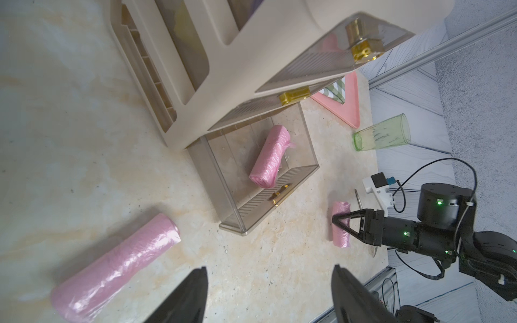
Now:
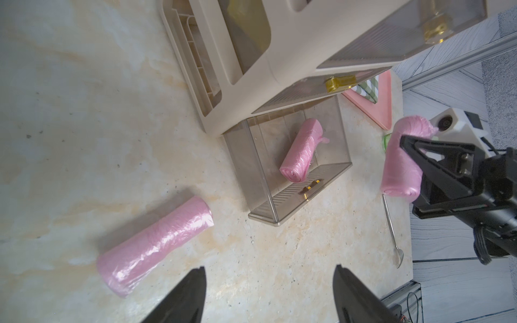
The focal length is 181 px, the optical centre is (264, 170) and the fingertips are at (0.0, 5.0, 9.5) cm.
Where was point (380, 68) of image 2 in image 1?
[331, 79]
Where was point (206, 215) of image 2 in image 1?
[171, 232]
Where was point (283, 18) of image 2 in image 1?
[217, 50]
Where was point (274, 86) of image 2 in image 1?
[220, 108]
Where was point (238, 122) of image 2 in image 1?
[197, 138]
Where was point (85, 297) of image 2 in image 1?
out of view
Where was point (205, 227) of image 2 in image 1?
[171, 244]
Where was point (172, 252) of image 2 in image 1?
[138, 273]
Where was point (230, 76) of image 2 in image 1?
[181, 96]
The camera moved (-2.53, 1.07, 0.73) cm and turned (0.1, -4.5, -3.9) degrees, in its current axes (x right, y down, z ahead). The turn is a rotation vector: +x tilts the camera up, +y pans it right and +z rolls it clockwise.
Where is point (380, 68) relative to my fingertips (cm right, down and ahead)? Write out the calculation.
In image 1: (331, 79)
Lens distortion: small
With the camera's turn undone = (331, 79) rotated by (-0.1, 4.5, 3.9) degrees = (354, 82)
Shift in x = 354 − 380 = -26 px
Pixels from centre = 354 − 264 = 90 px
Depth = (focal length × move right − pixels from centre × move ahead) / shift = (181 × (-2.53) − 90 × 0.73) / (-26) = (-457.93 − 65.7) / (-26) = -523.63 / (-26) = 20.1 cm
Right of the camera ≈ 12.8 cm
Down from the camera ≈ -10.7 cm
From the fingertips = (right, down, depth) − fingertips = (12.8, -10.7, 20.1) − (0.0, 5.0, 9.5) = (12.8, -15.7, 10.6) cm
Between the fingers? no
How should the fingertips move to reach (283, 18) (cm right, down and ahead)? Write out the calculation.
In image 1: (217, 50)
Lens distortion: small
With the camera's turn undone = (217, 50) rotated by (-0.1, 4.5, 3.9) degrees = (240, 50)
Shift in x = 240 − 283 = -43 px
Pixels from centre = 240 − 264 = -24 px
Depth = (focal length × move right − pixels from centre × move ahead) / shift = (181 × (-2.53) − (-24) × 0.73) / (-43) = (-457.93 − (-17.52)) / (-43) = -440.41 / (-43) = 10.2 cm
Right of the camera ≈ 1.1 cm
Down from the camera ≈ -8.0 cm
From the fingertips = (right, down, depth) − fingertips = (1.1, -8.0, 10.2) − (0.0, 5.0, 9.5) = (1.1, -13.0, 0.7) cm
Between the fingers? no
